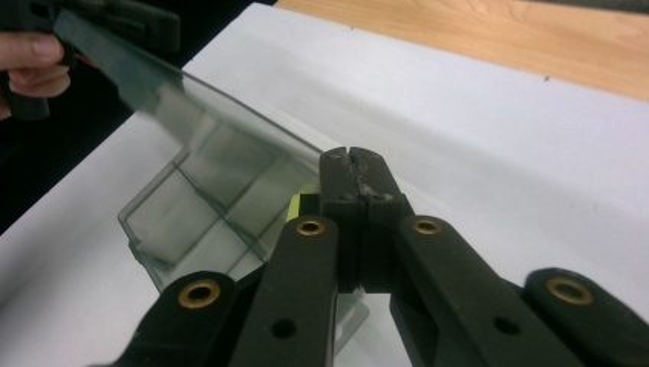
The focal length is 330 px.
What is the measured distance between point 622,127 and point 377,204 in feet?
0.703

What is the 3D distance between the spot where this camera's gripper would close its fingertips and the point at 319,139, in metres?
0.190

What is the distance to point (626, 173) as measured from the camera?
0.191 meters

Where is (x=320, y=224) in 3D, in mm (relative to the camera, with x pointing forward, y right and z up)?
(79, -1, -10)

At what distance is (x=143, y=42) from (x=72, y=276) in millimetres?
245

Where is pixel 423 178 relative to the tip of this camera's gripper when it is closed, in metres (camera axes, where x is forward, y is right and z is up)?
(0.127, 0.062, 0.010)

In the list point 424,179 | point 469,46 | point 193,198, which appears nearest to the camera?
point 424,179

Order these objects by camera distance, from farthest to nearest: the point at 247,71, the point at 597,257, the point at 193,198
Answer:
the point at 247,71
the point at 193,198
the point at 597,257

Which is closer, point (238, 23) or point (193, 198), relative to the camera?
point (193, 198)

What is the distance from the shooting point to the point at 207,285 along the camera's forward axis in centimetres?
6.2

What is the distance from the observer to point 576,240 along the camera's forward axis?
184 millimetres

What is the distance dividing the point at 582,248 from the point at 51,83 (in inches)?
14.48

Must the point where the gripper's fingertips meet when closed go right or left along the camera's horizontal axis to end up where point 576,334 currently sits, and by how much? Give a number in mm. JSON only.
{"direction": "right", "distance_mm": 30}

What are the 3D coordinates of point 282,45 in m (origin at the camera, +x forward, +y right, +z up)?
(0.394, -0.049, 0.164)

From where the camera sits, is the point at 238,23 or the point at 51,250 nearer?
the point at 51,250

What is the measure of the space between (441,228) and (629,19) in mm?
321

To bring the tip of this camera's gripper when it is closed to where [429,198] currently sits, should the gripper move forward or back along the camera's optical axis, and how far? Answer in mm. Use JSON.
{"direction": "forward", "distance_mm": 118}

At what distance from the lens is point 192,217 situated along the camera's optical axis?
0.893 ft

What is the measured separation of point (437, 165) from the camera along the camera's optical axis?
0.787ft

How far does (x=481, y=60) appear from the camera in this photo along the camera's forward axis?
302mm

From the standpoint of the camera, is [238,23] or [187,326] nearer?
[187,326]

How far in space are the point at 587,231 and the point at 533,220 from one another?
2.6 centimetres

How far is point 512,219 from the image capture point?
7.96 inches

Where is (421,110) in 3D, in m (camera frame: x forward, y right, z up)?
(0.270, 0.079, 0.059)

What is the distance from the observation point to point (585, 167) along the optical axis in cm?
20.1

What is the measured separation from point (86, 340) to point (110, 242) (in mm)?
91

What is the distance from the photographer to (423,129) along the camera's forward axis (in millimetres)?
260
